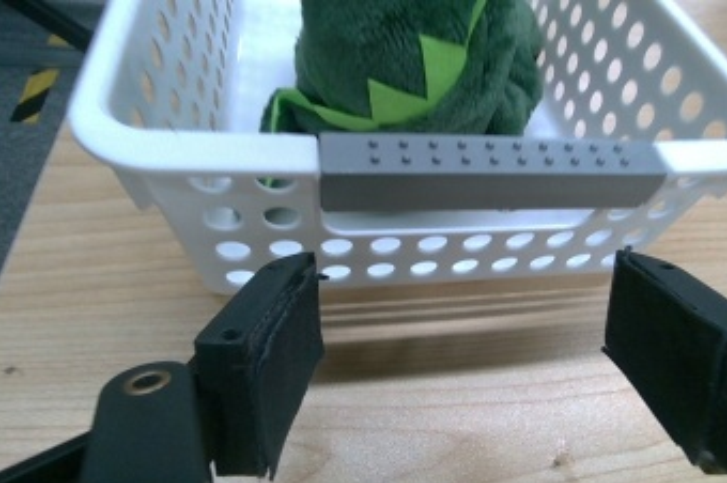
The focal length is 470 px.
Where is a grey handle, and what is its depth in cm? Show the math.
Pixel: (488, 169)
Edge pixels: (492, 137), (492, 208)
Size in the image = 208 - 137 = 71 px
Physical size: about 1.6 cm
Depth = focal length * physical size / size in the image = 470 * 1.6 / 71 = 10.6 cm
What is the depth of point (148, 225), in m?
0.17
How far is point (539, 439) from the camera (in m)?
0.14
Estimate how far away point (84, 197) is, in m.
0.17
